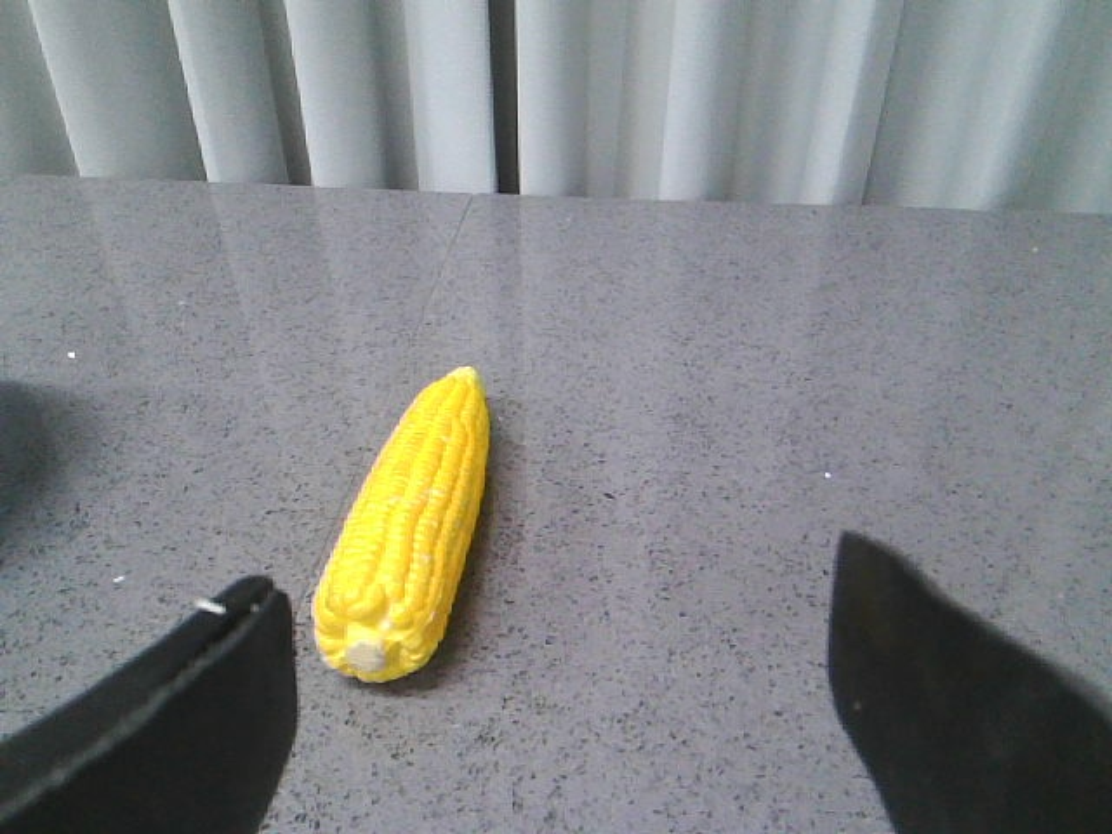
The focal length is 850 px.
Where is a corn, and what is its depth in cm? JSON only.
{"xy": [384, 598], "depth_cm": 29.2}
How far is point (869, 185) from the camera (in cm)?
69.4
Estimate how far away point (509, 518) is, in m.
0.389
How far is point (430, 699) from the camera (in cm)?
31.2
